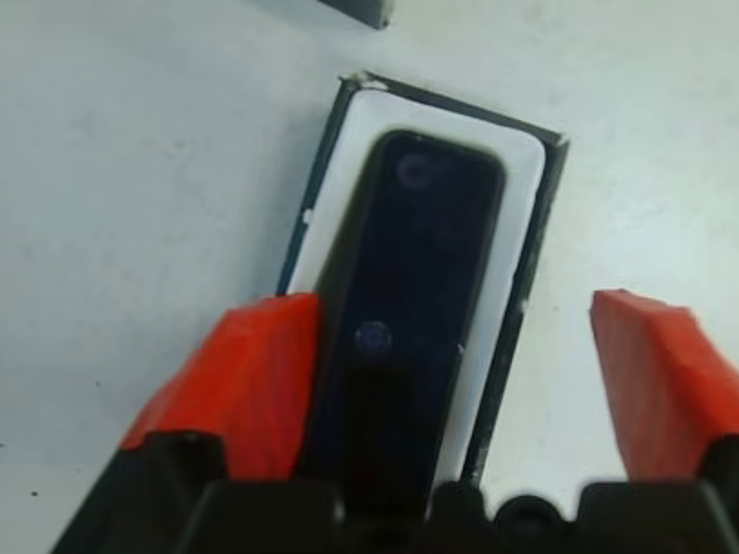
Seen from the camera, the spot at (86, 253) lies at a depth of 13 centimetres.
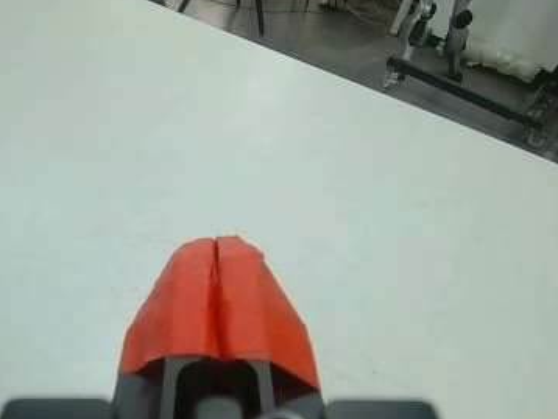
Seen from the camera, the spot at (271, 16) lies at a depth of 322 centimetres.
